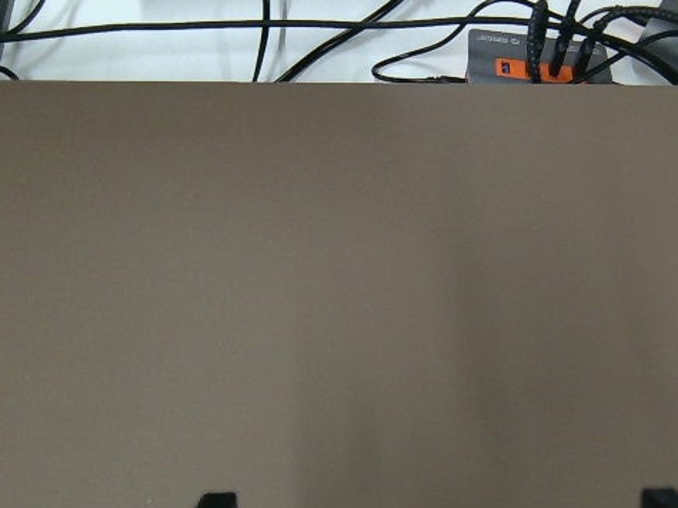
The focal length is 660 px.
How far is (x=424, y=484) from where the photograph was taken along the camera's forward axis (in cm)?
24.5

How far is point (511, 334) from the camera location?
0.894ft

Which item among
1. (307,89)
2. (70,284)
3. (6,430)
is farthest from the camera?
(307,89)

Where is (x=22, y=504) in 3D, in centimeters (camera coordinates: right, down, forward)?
(-11.1, 8.8, 24.0)

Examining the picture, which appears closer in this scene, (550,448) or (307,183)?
(550,448)

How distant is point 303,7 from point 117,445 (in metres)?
0.276

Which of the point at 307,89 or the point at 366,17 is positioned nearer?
the point at 307,89

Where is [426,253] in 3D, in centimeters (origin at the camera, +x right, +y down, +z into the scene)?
(3.8, 0.0, 28.7)

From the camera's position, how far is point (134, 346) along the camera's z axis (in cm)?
26.7

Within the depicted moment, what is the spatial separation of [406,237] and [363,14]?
178 mm

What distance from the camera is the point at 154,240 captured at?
0.945 ft

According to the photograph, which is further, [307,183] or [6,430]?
[307,183]

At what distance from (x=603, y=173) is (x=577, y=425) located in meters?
0.122

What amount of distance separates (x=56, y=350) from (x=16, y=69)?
0.195 m

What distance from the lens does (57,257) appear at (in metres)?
0.284

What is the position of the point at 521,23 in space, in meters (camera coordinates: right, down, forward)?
(0.102, -0.129, 0.367)

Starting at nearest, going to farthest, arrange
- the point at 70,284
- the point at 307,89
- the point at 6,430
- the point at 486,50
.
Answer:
1. the point at 6,430
2. the point at 70,284
3. the point at 307,89
4. the point at 486,50

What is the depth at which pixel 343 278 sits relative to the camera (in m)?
0.281

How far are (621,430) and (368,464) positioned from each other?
0.340ft

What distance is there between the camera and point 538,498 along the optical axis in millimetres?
246

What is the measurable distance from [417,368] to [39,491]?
0.145 metres

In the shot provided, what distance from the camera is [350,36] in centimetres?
39.5

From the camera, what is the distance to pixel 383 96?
0.323 metres
